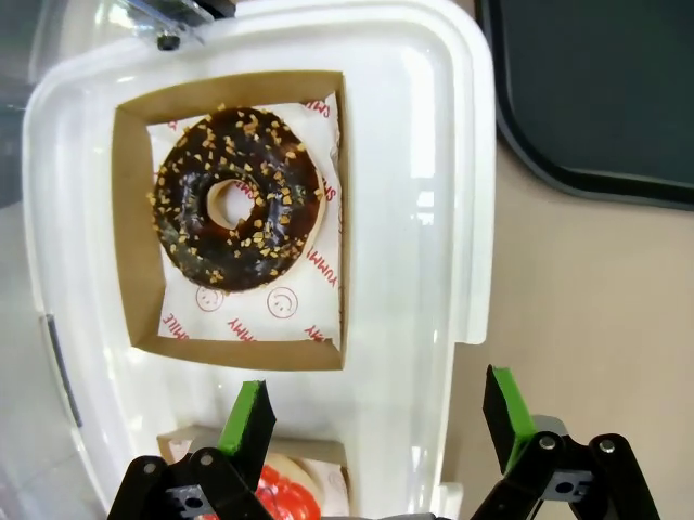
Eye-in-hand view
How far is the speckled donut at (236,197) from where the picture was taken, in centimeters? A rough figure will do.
Approximately 22 cm.
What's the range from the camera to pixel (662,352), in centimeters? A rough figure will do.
Approximately 21 cm.
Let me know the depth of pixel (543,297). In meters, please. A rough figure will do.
Approximately 0.21 m.
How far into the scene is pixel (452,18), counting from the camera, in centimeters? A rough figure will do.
Approximately 17 cm.
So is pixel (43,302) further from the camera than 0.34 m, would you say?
No.
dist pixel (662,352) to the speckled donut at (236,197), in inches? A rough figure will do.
Approximately 12 in.
